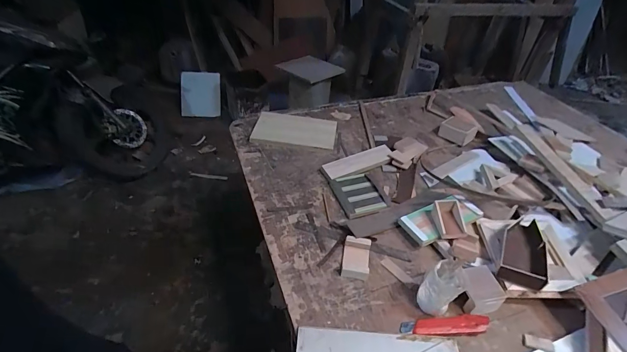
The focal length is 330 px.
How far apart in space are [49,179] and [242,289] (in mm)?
1095

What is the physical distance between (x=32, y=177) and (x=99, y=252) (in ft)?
1.663

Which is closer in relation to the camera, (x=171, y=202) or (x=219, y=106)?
(x=171, y=202)

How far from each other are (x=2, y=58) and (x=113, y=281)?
968 mm

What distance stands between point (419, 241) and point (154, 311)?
1113 mm

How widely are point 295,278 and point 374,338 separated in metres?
0.173

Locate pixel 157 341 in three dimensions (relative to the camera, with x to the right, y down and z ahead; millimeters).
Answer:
(-578, 610, 1209)

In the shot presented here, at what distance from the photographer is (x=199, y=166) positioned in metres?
1.967

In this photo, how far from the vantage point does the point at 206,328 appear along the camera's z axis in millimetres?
1268

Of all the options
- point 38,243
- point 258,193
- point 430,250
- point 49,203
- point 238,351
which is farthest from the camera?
point 49,203

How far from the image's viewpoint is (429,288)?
0.552 metres

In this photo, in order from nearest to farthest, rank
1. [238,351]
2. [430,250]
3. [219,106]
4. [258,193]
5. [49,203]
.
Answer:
1. [430,250]
2. [258,193]
3. [238,351]
4. [49,203]
5. [219,106]

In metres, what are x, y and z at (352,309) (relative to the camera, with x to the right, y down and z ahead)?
(0.069, 0.238, 0.582)

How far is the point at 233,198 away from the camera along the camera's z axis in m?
1.680

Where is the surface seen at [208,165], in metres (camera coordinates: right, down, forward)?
(-0.632, -0.066, 1.971)

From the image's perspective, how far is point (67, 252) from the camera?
4.662 ft

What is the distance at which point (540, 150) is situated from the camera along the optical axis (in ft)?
2.642

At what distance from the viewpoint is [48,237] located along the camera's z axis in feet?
4.724

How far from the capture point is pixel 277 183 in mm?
800

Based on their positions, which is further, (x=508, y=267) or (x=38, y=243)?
(x=38, y=243)

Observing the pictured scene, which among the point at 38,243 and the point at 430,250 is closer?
the point at 430,250

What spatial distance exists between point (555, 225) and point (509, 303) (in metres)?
0.237

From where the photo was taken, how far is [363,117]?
1.063 metres
